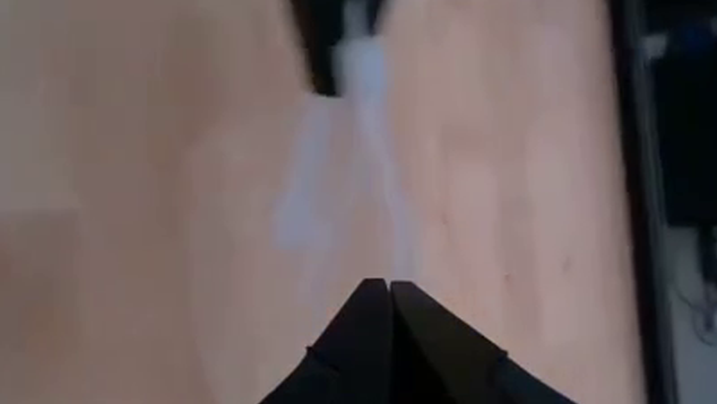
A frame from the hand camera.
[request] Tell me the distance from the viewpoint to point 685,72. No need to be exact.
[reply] Around 1.89 meters
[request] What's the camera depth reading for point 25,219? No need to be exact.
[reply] Around 0.22 meters
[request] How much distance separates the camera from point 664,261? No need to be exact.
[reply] Around 0.49 meters
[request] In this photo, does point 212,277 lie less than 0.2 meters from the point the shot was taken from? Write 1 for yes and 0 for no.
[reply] 0
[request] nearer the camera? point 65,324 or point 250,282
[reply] Point 65,324
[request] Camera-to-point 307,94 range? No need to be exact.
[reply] Around 0.31 meters
